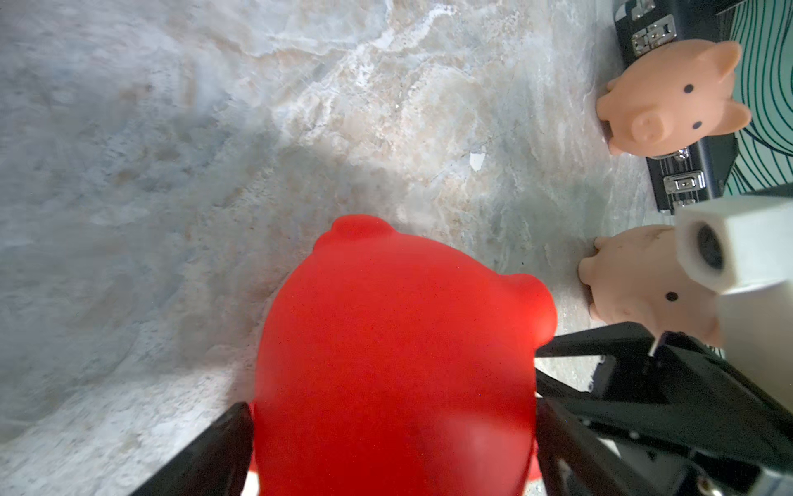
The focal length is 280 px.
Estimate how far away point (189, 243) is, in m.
0.124
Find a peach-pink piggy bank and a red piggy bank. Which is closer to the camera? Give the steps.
Peach-pink piggy bank: at (667, 104), depth ≈ 28.5 cm
Red piggy bank: at (373, 400), depth ≈ 7.9 cm
Comparison: 7.9 < 28.5
Closer to the camera: red piggy bank
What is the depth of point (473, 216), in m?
0.220
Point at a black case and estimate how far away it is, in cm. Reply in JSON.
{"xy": [689, 174], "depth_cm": 39.6}
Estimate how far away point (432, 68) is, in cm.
20.4
